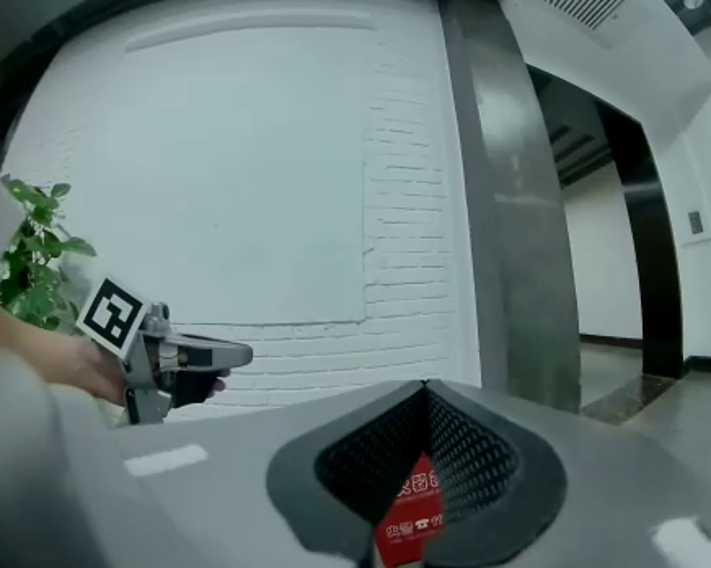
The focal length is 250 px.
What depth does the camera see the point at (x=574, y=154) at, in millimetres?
2116 mm

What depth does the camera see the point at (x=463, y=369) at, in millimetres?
930 mm

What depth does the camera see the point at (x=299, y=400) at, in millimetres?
936 mm

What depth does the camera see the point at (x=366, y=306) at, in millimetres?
954 mm

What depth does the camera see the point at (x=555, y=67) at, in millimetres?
998 mm

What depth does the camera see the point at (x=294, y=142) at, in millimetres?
995 mm

